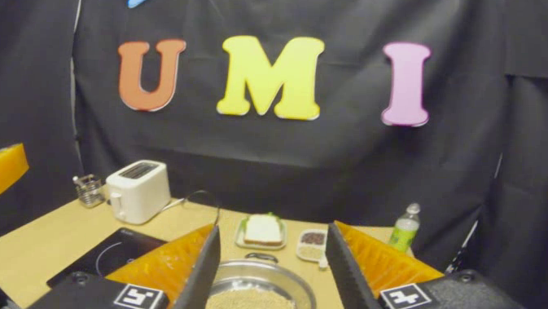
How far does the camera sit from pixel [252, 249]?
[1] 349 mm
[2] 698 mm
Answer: [2]
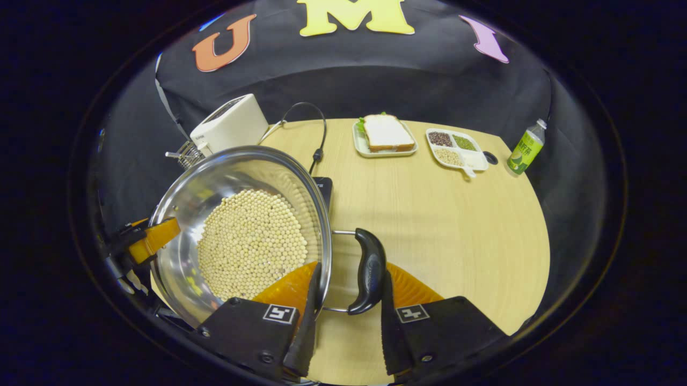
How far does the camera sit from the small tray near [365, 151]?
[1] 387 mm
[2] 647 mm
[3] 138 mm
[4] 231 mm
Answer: [1]
